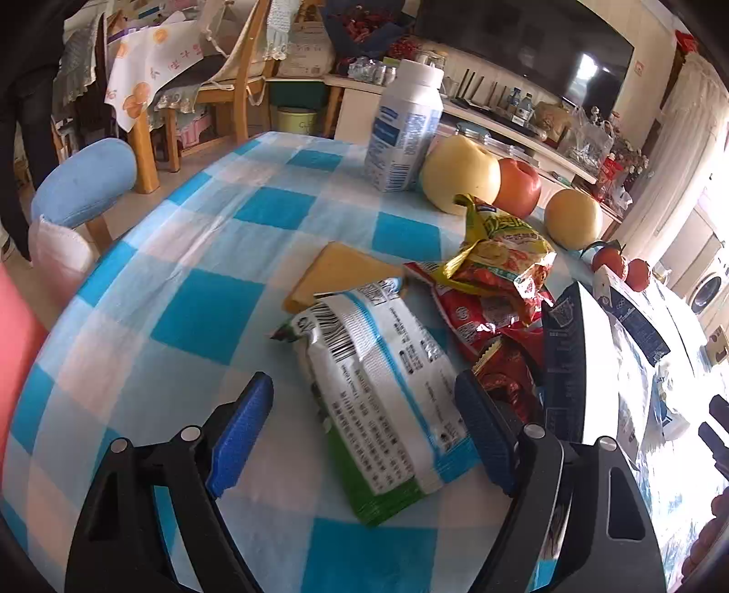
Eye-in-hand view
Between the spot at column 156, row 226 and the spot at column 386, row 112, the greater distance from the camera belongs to the spot at column 386, row 112.
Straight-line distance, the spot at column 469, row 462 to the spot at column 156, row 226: 25.8 cm.
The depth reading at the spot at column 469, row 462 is 10.4 cm.
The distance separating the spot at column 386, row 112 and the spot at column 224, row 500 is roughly 29.7 cm.
